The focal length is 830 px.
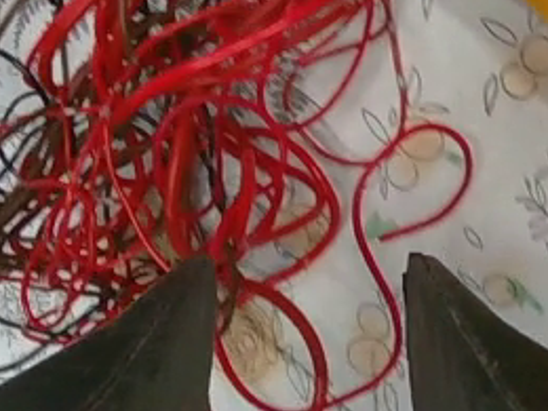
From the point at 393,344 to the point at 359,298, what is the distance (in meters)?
0.015

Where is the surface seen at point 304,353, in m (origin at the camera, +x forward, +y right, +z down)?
(0.237, 0.009, 0.042)

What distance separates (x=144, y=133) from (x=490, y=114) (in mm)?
92

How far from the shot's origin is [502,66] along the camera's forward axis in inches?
7.76

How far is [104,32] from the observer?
0.192 metres

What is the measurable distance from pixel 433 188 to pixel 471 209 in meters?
0.011

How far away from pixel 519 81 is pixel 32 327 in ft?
0.591

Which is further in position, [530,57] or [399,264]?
[399,264]

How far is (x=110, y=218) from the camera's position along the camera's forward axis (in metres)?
0.230

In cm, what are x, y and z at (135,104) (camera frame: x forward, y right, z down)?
(19.4, -3.2, -2.4)

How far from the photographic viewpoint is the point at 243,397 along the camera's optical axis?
0.819 ft

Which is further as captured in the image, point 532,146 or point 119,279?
point 119,279

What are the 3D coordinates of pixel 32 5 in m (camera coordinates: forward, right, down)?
(0.276, -0.080, -0.067)

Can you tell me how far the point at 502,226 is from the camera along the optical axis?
202 millimetres

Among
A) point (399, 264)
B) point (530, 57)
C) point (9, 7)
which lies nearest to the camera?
point (530, 57)

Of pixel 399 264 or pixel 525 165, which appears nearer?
pixel 525 165

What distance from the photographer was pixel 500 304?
0.205 metres

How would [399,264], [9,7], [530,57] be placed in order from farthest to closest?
[9,7] > [399,264] > [530,57]

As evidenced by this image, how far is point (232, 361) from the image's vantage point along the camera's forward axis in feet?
0.821

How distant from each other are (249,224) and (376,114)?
1.90 inches

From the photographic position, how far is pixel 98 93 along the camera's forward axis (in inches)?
7.83

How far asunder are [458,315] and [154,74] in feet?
0.363

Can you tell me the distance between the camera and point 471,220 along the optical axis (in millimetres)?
206
